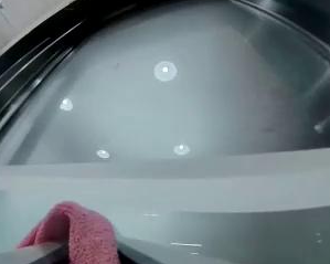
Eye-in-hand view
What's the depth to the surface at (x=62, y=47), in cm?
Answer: 57.5 cm
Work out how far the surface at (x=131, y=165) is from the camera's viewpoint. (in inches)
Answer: 6.5 in
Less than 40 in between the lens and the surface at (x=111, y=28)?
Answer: yes
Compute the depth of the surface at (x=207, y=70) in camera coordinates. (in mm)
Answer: 262 mm
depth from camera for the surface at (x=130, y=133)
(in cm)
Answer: 20.1 cm
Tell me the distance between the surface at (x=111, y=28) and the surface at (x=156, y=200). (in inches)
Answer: 31.9 in
